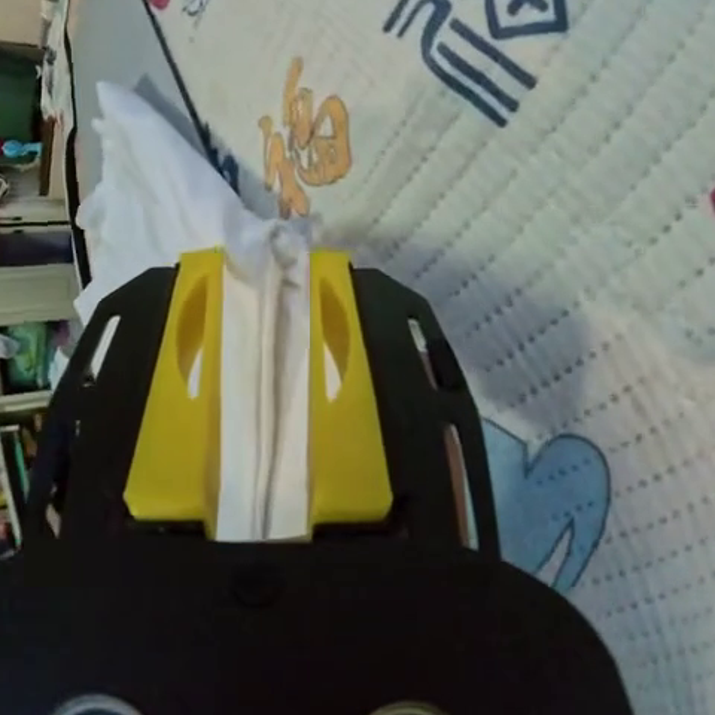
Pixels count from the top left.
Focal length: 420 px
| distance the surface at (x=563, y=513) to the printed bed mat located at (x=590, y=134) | 113 millimetres |
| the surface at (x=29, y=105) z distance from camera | 1251 millimetres |
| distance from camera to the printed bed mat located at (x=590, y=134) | 97 millimetres |
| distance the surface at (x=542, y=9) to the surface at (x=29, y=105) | 2149 millimetres |
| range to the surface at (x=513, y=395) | 137 millimetres |
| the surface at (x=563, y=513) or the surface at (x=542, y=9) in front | the surface at (x=542, y=9) |
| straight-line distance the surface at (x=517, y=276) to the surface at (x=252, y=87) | 177 millimetres |
